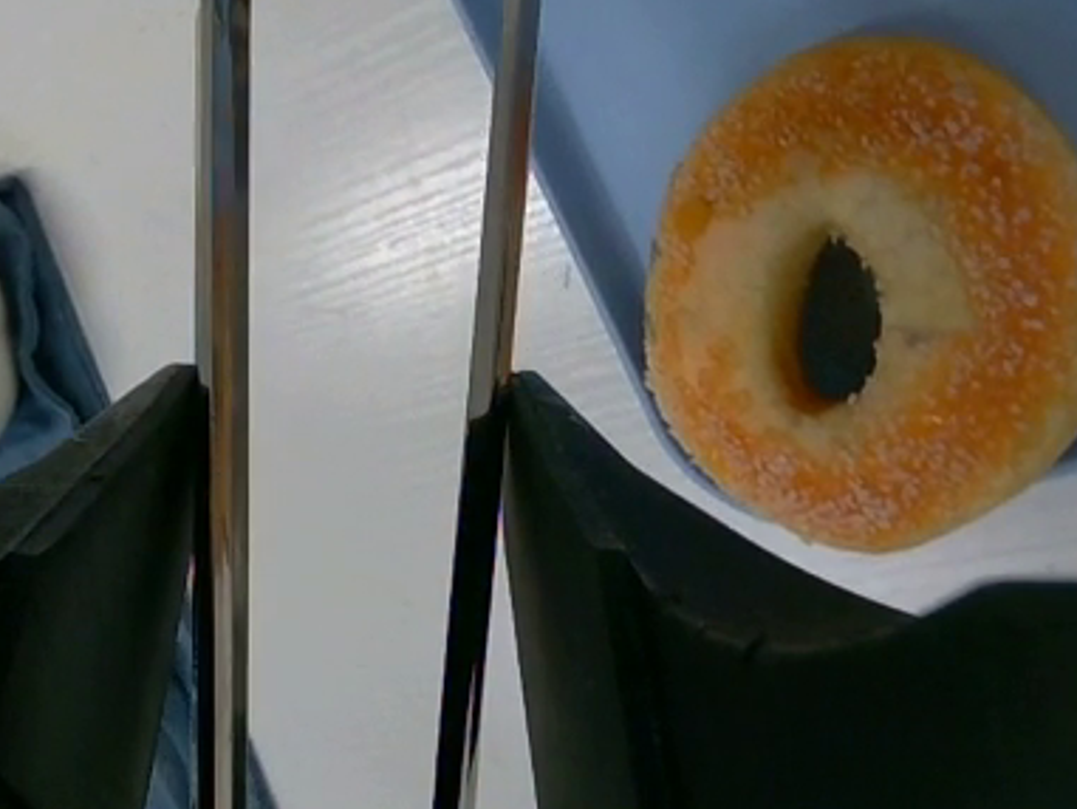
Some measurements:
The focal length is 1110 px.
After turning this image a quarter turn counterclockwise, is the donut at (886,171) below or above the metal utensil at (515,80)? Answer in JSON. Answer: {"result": "above"}
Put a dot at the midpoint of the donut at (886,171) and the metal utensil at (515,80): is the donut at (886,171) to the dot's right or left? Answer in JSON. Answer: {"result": "right"}
